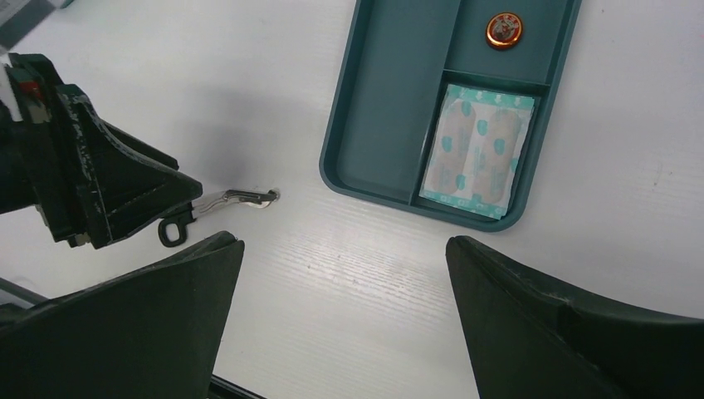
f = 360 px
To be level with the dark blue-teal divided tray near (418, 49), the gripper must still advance 7.7 inches.
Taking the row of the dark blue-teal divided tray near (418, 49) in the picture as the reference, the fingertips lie below it.
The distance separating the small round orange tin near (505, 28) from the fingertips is 8.5 inches.
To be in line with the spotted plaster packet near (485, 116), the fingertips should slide 4.1 inches right.
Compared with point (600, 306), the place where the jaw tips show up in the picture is higher.
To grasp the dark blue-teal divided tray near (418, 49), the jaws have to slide right.
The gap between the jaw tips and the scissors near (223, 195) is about 9.1 inches.
